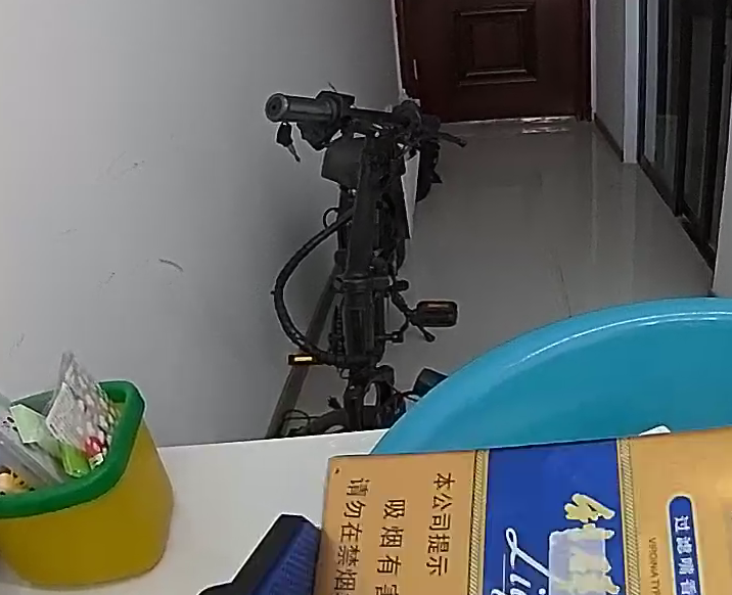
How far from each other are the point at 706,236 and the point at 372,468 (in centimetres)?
232.1

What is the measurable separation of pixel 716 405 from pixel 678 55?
240.7 centimetres

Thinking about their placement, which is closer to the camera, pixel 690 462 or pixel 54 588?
pixel 690 462

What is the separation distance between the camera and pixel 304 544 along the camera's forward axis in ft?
0.36

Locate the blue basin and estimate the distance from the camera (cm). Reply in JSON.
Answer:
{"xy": [595, 347], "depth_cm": 31.8}

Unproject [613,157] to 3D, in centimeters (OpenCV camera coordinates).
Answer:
(131.2, -78.3, 317.1)

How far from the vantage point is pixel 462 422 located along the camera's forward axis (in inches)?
11.49

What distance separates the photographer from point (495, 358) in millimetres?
314

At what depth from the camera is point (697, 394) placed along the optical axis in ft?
1.02

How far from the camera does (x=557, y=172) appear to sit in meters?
3.07

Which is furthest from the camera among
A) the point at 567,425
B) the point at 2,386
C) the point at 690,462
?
the point at 2,386

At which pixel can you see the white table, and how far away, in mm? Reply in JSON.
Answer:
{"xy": [235, 478], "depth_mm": 423}

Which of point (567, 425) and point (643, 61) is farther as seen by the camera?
point (643, 61)

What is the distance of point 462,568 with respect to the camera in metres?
0.10

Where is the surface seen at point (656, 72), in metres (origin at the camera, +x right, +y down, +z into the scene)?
(1.287, -1.088, 2.570)

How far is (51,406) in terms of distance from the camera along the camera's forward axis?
0.34 metres

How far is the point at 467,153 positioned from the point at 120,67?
2746 mm

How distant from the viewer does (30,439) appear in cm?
31.4

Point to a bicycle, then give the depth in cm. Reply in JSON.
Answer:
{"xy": [357, 262], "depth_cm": 103.3}

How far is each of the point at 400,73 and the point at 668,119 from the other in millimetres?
1949
